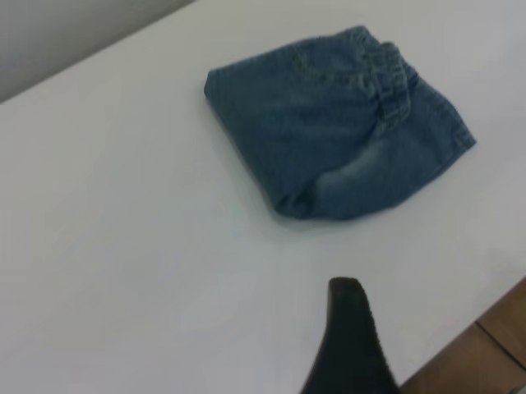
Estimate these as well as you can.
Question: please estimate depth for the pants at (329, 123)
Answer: Roughly 23.8 in.

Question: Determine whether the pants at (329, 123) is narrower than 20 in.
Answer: Yes.

